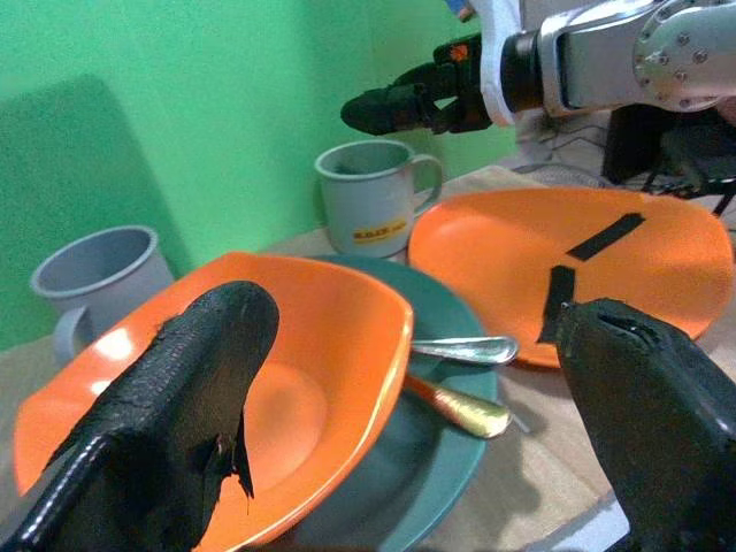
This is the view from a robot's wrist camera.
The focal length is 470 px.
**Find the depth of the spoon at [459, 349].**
Depth: 10.2 in.

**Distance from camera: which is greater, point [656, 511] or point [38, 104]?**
That's point [38, 104].

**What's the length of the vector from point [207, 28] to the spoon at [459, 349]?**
11.6 in or so.

